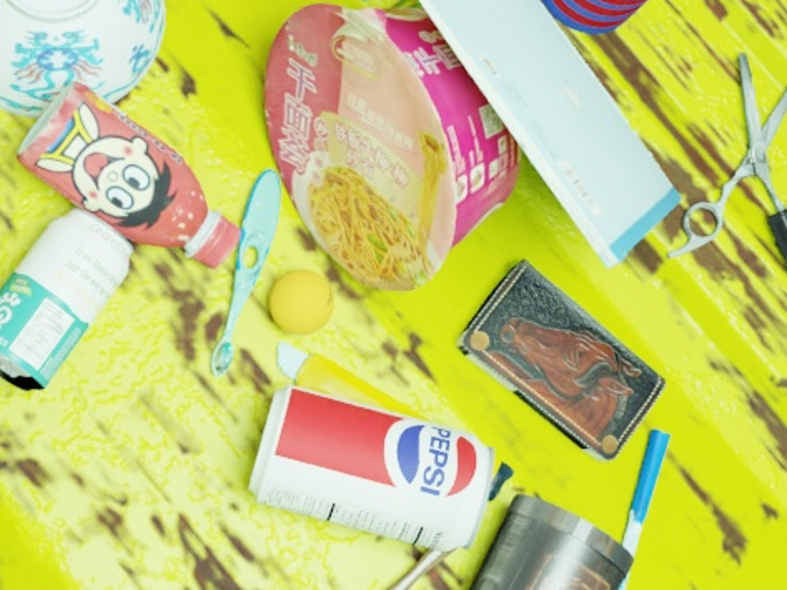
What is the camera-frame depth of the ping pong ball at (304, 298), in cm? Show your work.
Opposite edges: (266, 302), (333, 302)
Real size parallel to the image plane ≈ 4.1 cm
Apparent size = 333 - 266 = 67 px
Focal length ≈ 1530 px
Distance = focal length × real size / apparent size = 1530 × 4.1 / 67 = 93.6 cm
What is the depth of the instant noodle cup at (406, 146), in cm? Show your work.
Opposite edges: (288, 17), (450, 252)
Real size parallel to the image plane ≈ 17.2 cm
Apparent size = √((450 - 288)² + (252 - 17)²) = 285 px
Distance = focal length × real size / apparent size = 1530 × 17.2 / 285 = 92.3 cm
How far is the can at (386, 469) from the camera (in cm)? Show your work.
Opposite edges: (261, 436), (489, 499)
Real size parallel to the image plane ≈ 13.8 cm
Apparent size = √((489 - 261)² + (499 - 436)²) = 237 px
Distance = focal length × real size / apparent size = 1530 × 13.8 / 237 = 89.1 cm
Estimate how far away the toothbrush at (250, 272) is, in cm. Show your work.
Opposite edges: (272, 168), (221, 376)
Real size parallel to the image plane ≈ 13.2 cm
Apparent size = √((272 - 221)² + (376 - 168)²) = 214 px
Distance = focal length × real size / apparent size = 1530 × 13.2 / 214 = 94.4 cm
